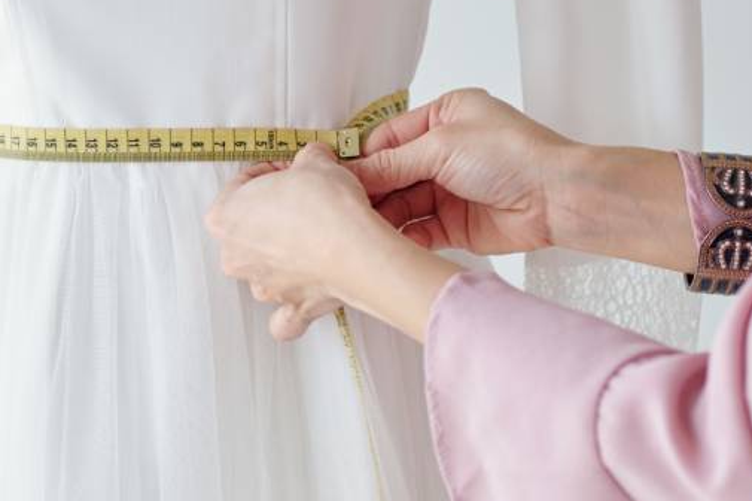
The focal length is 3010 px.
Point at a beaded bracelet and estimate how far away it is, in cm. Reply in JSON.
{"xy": [739, 224], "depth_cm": 149.0}
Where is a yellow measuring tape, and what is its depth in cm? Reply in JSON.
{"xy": [158, 140], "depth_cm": 151.2}
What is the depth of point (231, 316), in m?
1.508
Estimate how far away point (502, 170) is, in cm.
154.3
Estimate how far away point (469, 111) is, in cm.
155.4
